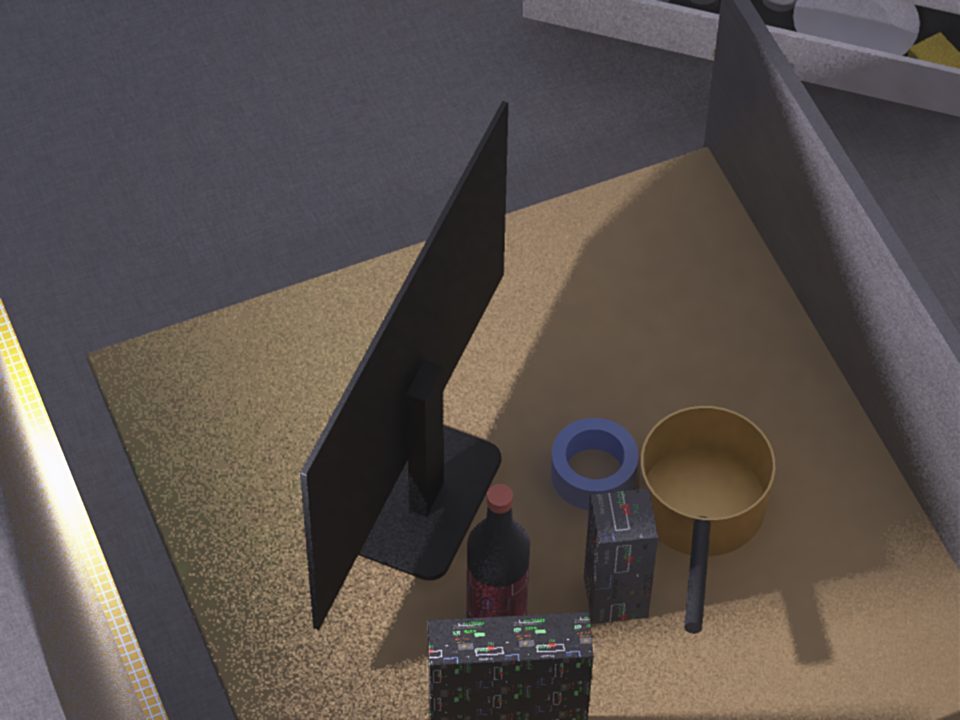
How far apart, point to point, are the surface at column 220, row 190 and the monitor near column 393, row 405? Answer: 5.5ft
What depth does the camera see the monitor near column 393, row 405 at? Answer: 10.9ft
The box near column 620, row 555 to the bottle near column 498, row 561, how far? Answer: 0.5ft
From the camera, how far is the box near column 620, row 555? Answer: 11.0ft
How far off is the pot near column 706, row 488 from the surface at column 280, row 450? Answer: 1.8ft
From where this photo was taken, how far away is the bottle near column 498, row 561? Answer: 10.9ft
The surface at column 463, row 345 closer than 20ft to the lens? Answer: yes
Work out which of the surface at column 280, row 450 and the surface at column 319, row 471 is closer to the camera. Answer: the surface at column 319, row 471
